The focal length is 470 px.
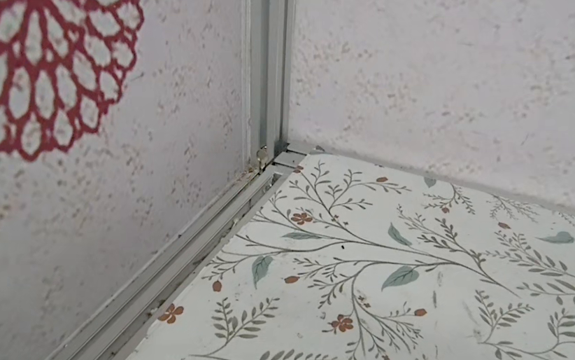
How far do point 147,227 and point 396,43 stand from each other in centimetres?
27.1

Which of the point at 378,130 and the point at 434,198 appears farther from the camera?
the point at 378,130

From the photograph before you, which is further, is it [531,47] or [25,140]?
[531,47]

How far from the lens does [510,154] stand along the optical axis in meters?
0.444

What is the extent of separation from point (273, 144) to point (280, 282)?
229 mm

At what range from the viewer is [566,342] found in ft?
0.916

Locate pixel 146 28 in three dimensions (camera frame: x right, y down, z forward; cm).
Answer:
(-10.2, -9.8, 34.7)

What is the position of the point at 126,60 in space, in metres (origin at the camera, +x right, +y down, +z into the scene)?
(-0.113, -0.075, 0.334)

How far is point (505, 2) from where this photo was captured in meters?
0.405

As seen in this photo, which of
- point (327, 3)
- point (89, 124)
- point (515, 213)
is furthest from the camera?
point (327, 3)

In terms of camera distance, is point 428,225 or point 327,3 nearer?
point 428,225

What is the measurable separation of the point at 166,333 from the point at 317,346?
91mm

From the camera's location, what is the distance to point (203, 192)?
1.513 feet

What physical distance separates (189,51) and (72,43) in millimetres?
121

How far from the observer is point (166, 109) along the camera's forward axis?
38.5 cm

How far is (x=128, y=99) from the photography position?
34.2 centimetres

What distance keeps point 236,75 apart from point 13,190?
25.8 centimetres

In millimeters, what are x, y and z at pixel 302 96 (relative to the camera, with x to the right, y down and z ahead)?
(12, -79, 518)

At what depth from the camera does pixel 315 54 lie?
0.492m

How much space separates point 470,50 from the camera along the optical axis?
42.8 cm

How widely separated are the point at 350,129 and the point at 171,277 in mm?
239

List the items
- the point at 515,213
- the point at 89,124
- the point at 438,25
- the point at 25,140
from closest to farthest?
the point at 25,140 → the point at 89,124 → the point at 515,213 → the point at 438,25

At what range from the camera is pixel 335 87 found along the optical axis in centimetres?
49.7
